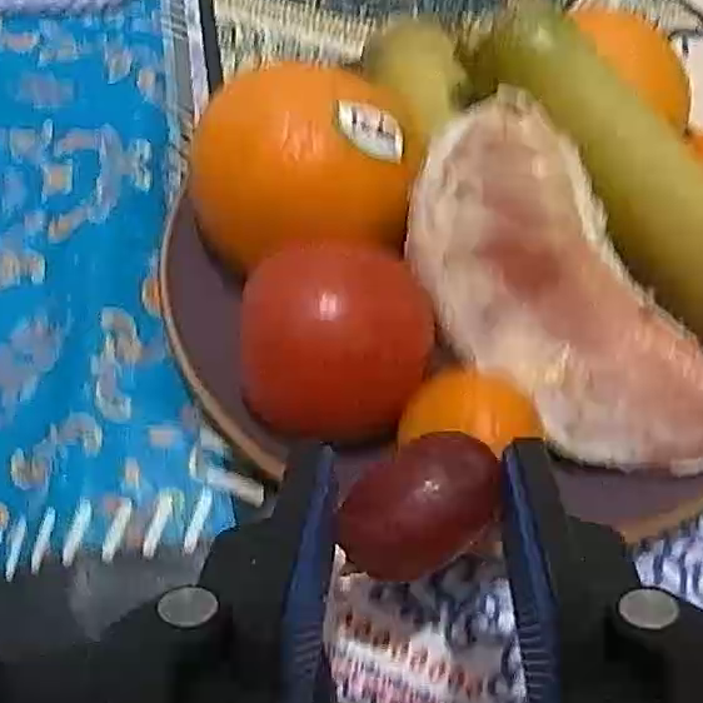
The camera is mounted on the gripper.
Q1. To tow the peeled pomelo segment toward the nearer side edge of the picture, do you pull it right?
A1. yes

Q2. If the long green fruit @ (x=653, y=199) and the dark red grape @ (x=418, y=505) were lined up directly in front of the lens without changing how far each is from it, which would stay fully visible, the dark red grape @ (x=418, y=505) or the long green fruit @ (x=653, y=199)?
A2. the dark red grape

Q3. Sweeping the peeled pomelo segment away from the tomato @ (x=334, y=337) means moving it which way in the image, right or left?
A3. right

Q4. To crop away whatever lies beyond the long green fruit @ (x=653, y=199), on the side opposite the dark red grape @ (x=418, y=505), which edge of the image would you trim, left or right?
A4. right

